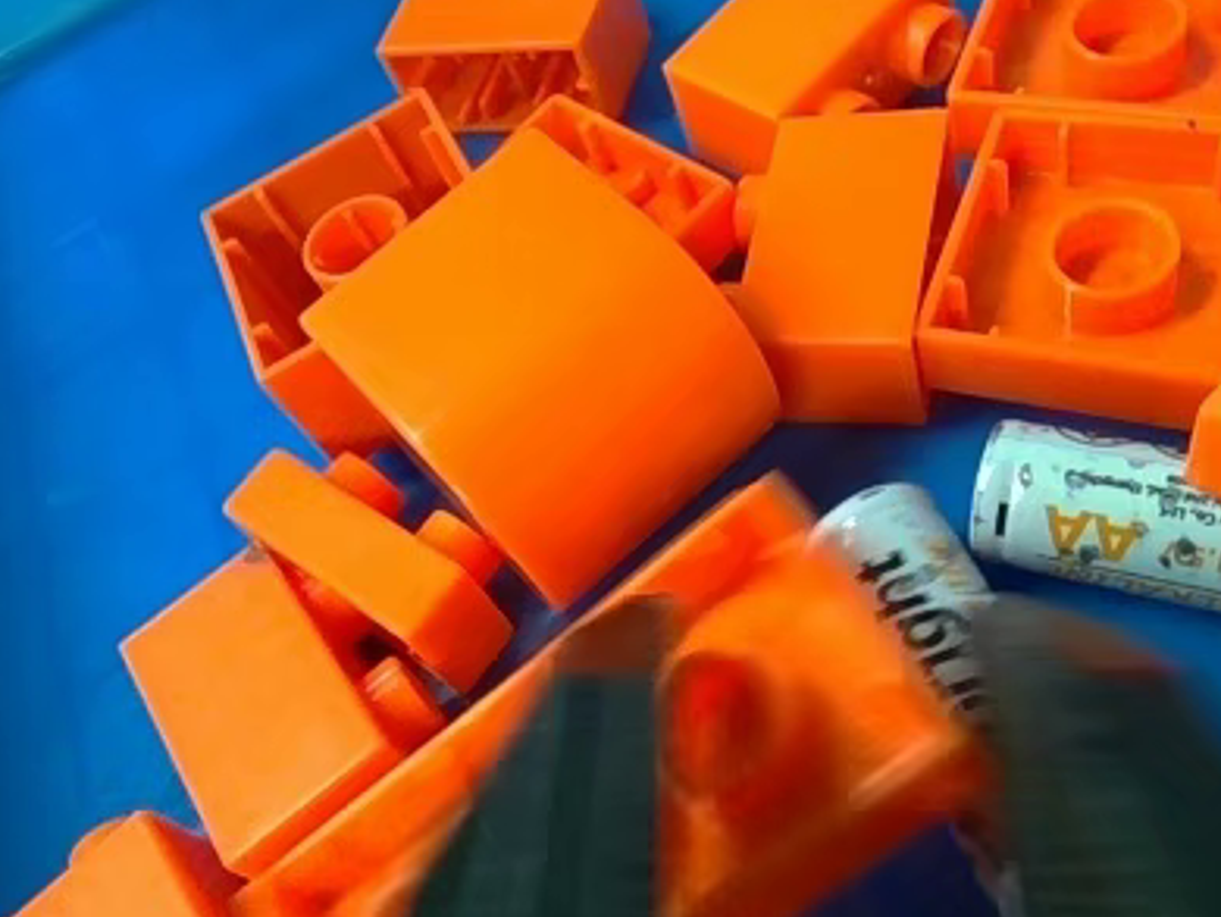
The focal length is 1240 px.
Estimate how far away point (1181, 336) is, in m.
0.118
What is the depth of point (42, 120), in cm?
20.6
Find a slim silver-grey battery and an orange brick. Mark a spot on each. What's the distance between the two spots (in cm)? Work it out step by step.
Slim silver-grey battery: pixel (1075, 505), depth ≈ 11.5 cm
Orange brick: pixel (1109, 261), depth ≈ 12.6 cm
Offset in the image plane ≈ 2.7 cm
Depth offset = 12.6 - 11.5 = 1.1 cm
Straight-line distance = √(offset in the image plane² + depth offset²) = √(2.7² + 1.1²) = 2.9 cm
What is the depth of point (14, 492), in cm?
16.6
